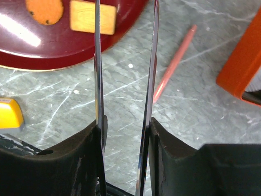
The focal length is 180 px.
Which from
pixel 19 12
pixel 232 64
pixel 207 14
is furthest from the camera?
pixel 232 64

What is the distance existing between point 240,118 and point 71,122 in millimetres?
343

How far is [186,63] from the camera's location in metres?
0.289

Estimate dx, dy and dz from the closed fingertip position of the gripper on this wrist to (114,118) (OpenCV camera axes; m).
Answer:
(-0.026, 0.018, 0.169)

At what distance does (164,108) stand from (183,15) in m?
0.157

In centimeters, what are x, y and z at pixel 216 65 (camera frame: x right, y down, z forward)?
(14.8, -5.5, 30.0)

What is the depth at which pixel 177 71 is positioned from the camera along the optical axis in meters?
0.294

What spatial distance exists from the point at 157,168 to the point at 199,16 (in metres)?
0.251

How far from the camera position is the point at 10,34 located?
0.227 meters

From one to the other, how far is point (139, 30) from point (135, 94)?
4.08 inches

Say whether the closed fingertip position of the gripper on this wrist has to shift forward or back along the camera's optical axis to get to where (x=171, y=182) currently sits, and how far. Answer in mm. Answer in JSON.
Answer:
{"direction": "back", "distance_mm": 93}

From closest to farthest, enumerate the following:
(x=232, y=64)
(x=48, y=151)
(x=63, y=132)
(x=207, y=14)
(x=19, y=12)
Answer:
1. (x=48, y=151)
2. (x=19, y=12)
3. (x=207, y=14)
4. (x=232, y=64)
5. (x=63, y=132)

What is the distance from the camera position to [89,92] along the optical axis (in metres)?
0.287

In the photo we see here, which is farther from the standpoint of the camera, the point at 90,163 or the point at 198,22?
the point at 198,22

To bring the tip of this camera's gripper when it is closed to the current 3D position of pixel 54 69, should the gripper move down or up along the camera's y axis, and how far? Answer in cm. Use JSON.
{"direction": "up", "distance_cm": 5.5}

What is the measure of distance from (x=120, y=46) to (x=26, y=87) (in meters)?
0.152

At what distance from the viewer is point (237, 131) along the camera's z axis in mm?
390

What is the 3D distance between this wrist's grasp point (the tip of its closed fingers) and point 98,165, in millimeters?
50

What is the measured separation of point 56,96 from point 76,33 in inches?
4.12

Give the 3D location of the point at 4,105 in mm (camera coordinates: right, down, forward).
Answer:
(-180, 10, 254)

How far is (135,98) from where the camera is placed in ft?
1.004

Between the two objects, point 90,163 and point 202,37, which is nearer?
point 90,163

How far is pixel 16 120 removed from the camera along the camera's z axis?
267 mm

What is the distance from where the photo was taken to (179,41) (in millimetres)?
270

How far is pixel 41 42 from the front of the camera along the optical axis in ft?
0.775

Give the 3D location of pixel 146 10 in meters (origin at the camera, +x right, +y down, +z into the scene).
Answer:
(0.023, -0.121, 0.241)

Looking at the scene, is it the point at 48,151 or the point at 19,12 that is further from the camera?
the point at 19,12
